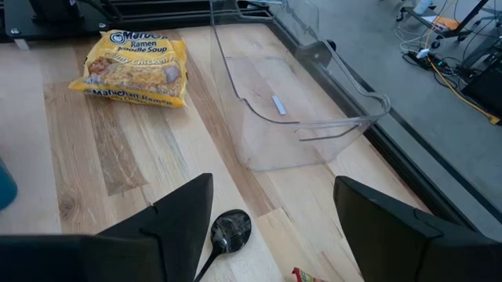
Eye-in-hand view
In this image, is the yellow ramen packet narrower than 300mm? Answer yes or no.
yes

Give an estimate of the distance between the yellow ramen packet at (135,71) and the black spoon at (230,228).
226mm

Quick one: depth of the black spoon?
262mm

